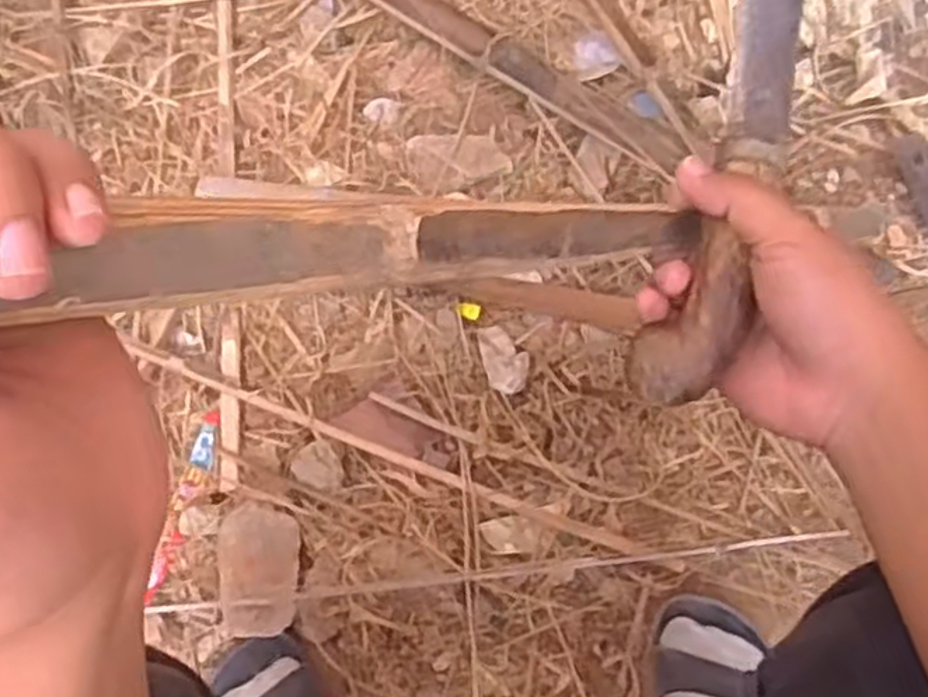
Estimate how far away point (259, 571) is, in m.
0.76
